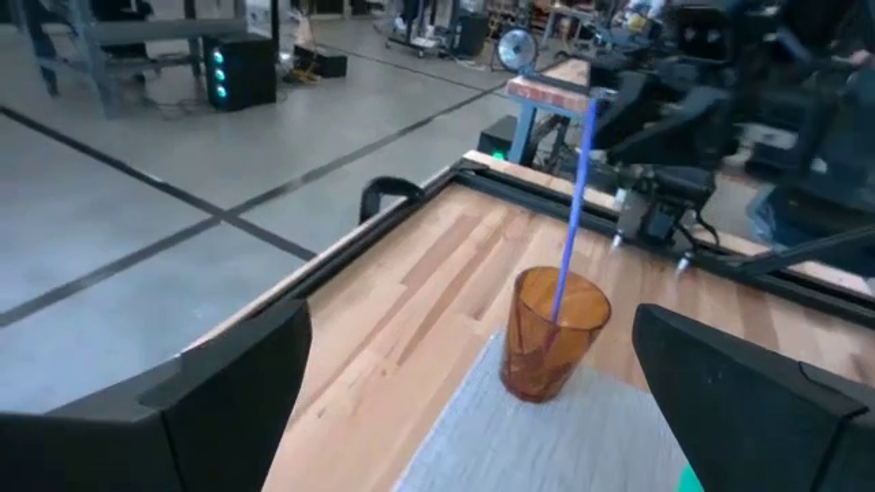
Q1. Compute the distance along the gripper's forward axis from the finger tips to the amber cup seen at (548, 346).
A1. 0.249 m

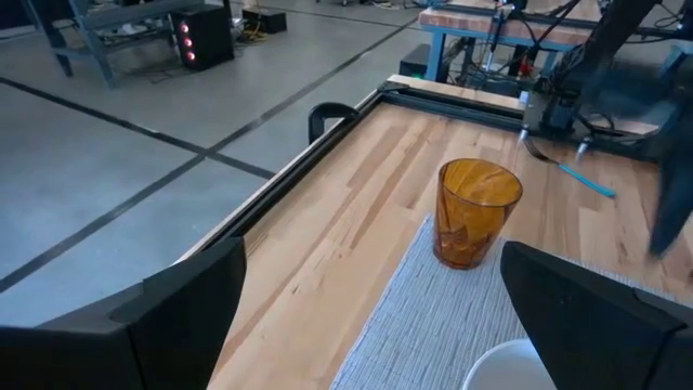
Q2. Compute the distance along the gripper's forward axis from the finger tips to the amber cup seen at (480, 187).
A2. 0.323 m

